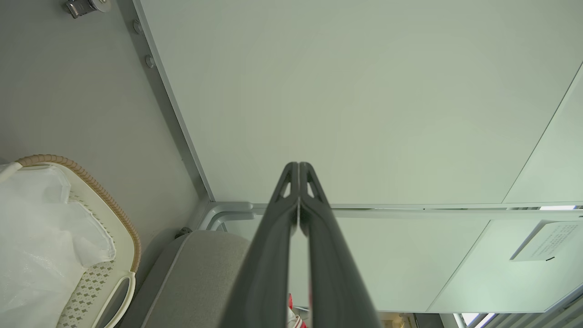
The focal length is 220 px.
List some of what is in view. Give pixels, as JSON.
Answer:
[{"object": "white paper notice", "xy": [542, 241]}]

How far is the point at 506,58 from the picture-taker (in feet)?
1.701

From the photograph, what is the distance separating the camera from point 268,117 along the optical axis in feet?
2.243

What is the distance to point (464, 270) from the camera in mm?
1019

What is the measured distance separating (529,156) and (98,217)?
1.142 metres

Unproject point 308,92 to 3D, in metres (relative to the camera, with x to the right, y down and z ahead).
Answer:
(0.047, -0.180, 0.628)

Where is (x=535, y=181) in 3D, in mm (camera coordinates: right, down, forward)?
(825, 88, 711)

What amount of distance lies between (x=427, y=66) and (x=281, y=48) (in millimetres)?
373

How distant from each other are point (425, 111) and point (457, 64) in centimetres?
13.4

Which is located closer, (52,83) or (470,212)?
(52,83)

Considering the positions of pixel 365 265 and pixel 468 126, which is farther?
pixel 365 265

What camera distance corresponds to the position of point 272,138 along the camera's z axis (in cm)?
72.4

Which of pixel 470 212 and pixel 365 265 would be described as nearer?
pixel 470 212

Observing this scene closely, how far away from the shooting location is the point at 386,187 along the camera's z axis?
0.804m

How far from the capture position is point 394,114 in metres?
0.637

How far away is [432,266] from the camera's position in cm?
102.8

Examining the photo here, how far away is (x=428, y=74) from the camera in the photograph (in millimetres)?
562

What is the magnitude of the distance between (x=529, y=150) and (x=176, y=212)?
1.166 m
